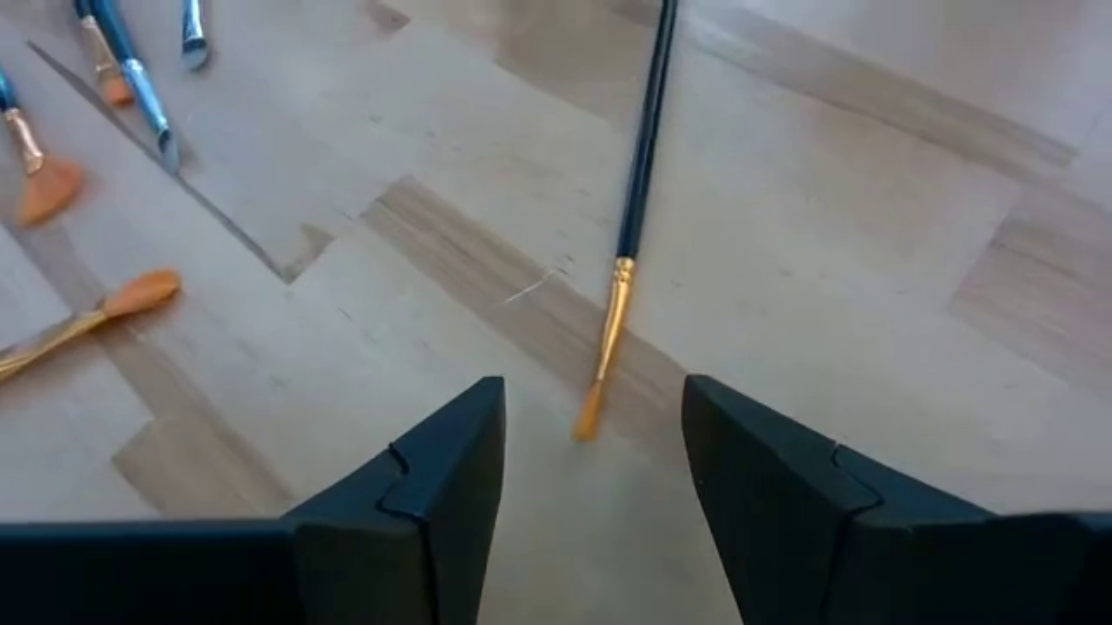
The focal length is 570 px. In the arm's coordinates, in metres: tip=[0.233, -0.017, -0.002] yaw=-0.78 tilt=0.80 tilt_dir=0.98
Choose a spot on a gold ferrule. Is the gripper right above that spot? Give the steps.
Gold ferrule: at (32, 155)
Going straight down, the gripper lands at: (615, 420)
Error right in the picture ≈ -0.179 m
Error up in the picture ≈ 0.089 m
Picture right, in the arm's axes = (cos(yaw), sin(yaw)) = (cos(-0.78), sin(-0.78)) = (0.711, -0.703)
Picture up, in the arm's axes = (-sin(yaw), cos(yaw)) = (0.703, 0.711)
Move = error right × picture right + error up × picture up = -0.179 × (0.711, -0.703) + 0.089 × (0.703, 0.711) = (-0.065, 0.189) m
New position = tip + move = (0.233, -0.017) + (-0.065, 0.189) = (0.168, 0.172) m
Distance to move = √((-0.065)² + 0.189²) = 0.200 m
Lined up (within 0.02 m)? 0.200 ≥ 0.02, so no
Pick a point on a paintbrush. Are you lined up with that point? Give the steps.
Paintbrush: at (148, 292)
Going straight down, the gripper lands at: (615, 420)
Error right in the picture ≈ -0.121 m
Error up in the picture ≈ 0.037 m
Picture right, in the arm's axes = (cos(yaw), sin(yaw)) = (cos(-0.78), sin(-0.78)) = (0.711, -0.703)
Picture up, in the arm's axes = (-sin(yaw), cos(yaw)) = (0.703, 0.711)
Move = error right × picture right + error up × picture up = -0.121 × (0.711, -0.703) + 0.037 × (0.703, 0.711) = (-0.060, 0.111) m
New position = tip + move = (0.233, -0.017) + (-0.060, 0.111) = (0.173, 0.094) m
Distance to move = √((-0.060)² + 0.111²) = 0.126 m
Lined up (within 0.02 m)? 0.126 ≥ 0.02, so no
